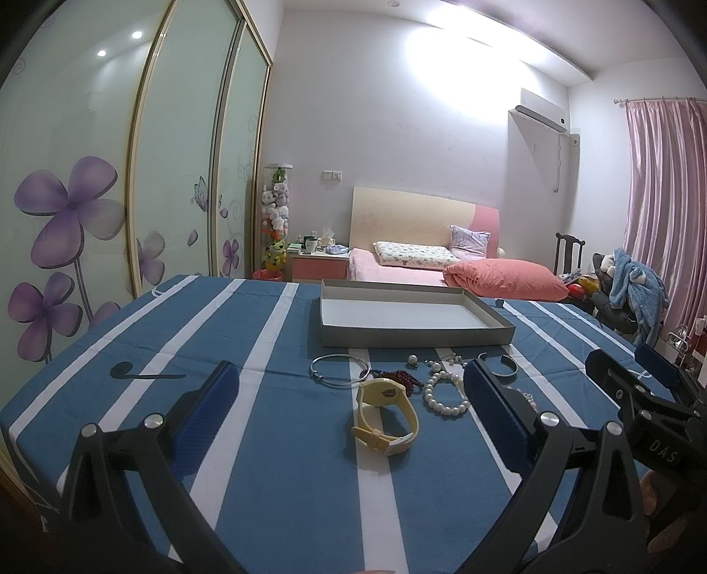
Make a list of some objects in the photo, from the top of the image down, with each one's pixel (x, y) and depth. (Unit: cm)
- white air conditioner: [533, 106], 196.8 cm
- white patterned pillow: [466, 244], 234.2 cm
- white patterned pillow: [435, 258], 208.0 cm
- red nightstand: [315, 267], 218.3 cm
- pink pillow: [500, 278], 133.7 cm
- gray rectangular tray: [353, 314], 49.2 cm
- white pearl bracelet: [457, 379], 31.6 cm
- yellow wristwatch: [378, 392], 25.9 cm

